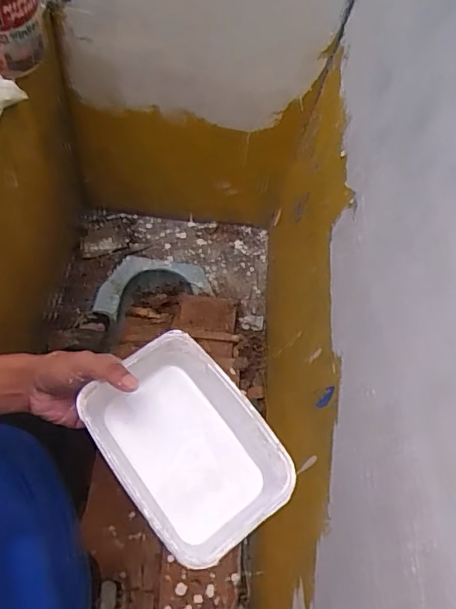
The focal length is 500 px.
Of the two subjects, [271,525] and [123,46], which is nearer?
[123,46]

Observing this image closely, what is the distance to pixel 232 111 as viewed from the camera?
49.70 inches

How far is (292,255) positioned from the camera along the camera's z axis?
50.40 inches

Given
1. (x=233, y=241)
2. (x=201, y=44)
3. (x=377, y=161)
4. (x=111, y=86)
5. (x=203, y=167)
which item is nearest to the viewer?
(x=377, y=161)

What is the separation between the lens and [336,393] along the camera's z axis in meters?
0.831

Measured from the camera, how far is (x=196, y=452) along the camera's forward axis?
1.663 ft

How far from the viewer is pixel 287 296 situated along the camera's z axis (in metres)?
1.211

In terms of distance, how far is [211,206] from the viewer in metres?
1.586

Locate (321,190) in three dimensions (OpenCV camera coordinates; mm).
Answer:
(199, -243, 1064)

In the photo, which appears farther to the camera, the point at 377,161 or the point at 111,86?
the point at 111,86

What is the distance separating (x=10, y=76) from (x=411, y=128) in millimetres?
705

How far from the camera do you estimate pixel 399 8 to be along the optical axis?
749 millimetres

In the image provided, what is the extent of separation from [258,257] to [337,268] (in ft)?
2.440

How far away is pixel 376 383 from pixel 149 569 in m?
0.871

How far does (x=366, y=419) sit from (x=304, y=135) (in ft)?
2.731

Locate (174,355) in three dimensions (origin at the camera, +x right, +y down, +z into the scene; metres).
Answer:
(-0.052, 0.049, 0.493)

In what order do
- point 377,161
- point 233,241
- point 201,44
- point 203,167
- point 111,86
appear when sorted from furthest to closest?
point 233,241 → point 203,167 → point 111,86 → point 201,44 → point 377,161

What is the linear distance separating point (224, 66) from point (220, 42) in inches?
3.24

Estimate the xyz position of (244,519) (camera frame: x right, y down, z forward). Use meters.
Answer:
(0.013, 0.171, 0.422)

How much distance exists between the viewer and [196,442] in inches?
20.01

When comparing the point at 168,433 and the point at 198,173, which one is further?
the point at 198,173

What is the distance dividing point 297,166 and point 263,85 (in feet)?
0.830

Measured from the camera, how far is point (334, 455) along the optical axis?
2.586ft
